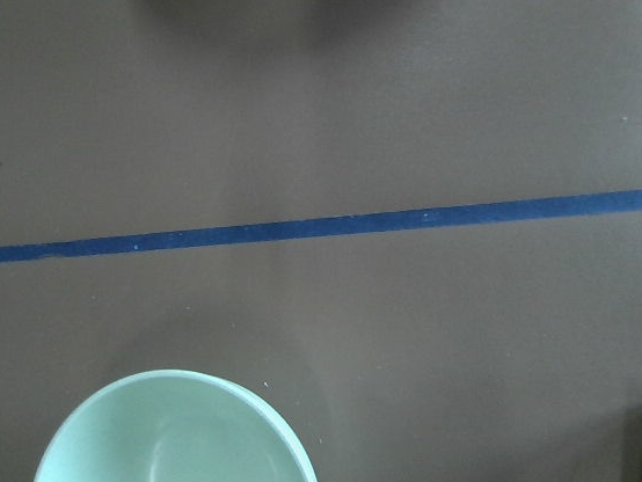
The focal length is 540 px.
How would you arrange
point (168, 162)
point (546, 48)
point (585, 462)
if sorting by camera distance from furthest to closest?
point (168, 162) → point (546, 48) → point (585, 462)

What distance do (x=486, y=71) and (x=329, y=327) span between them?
0.519ft

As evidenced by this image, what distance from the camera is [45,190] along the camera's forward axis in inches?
12.80

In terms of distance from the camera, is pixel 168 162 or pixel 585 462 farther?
pixel 168 162

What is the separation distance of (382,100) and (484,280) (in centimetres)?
11.0

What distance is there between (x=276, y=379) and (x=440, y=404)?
0.085 meters

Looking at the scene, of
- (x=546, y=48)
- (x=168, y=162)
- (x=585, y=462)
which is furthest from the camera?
(x=168, y=162)

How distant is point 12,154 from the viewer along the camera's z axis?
0.333m

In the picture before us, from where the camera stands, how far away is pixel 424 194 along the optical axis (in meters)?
0.280

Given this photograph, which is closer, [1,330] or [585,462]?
[585,462]

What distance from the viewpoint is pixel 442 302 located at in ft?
0.893

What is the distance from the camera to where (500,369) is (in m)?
0.263

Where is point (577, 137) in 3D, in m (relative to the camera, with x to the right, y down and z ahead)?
(0.129, -0.052, 0.268)

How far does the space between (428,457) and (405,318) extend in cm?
6.8

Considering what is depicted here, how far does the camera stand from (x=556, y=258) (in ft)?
0.866

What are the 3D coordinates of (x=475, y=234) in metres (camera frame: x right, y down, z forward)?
(0.079, -0.003, 0.272)

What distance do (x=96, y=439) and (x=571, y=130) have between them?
0.922ft

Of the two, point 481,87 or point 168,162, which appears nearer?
point 481,87

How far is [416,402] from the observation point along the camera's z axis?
0.884 ft

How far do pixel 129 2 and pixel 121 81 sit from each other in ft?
0.168

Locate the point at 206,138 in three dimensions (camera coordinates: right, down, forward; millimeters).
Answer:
(-66, -59, 308)

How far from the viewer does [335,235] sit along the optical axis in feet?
0.941

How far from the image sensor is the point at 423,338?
272mm
